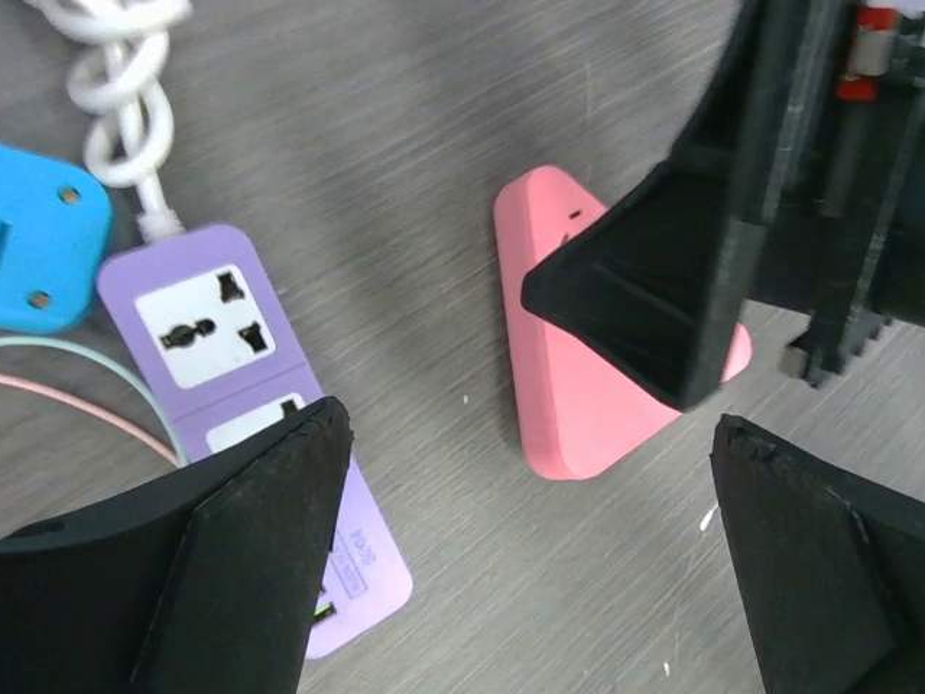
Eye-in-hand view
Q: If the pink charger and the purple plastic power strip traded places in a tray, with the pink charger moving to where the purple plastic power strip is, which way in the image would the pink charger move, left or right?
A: left
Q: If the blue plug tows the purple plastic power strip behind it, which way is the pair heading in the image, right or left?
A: left
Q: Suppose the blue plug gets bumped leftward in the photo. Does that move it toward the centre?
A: no
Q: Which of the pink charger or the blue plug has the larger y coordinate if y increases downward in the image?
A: the pink charger
